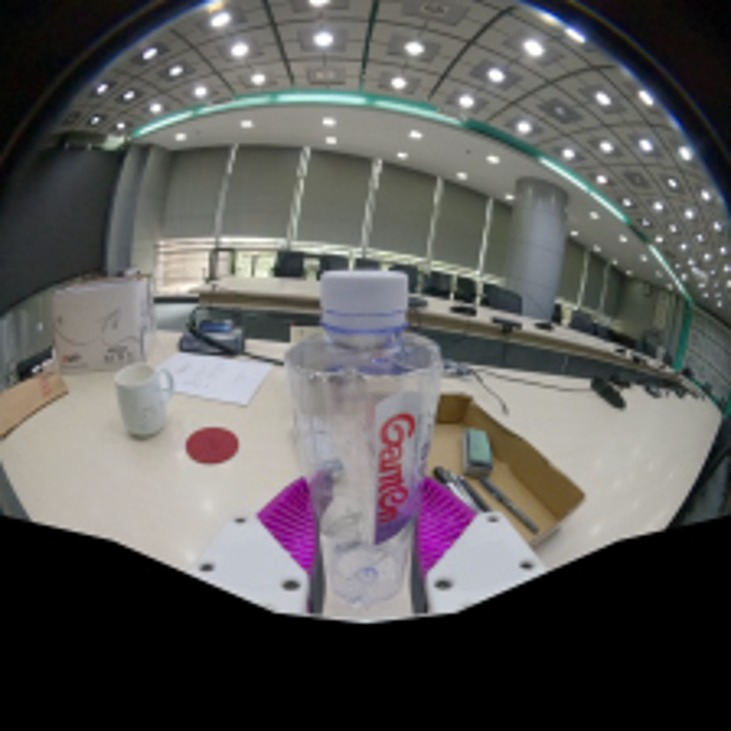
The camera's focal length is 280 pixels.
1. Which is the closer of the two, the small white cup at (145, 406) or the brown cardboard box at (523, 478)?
the small white cup
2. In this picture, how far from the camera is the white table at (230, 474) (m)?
roughly 0.344 m
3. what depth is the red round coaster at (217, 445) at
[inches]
roughly 15.4 in
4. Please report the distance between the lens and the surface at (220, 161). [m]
roughly 3.657 m
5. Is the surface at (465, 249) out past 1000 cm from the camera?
no
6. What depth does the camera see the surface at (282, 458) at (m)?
roughly 0.401 m
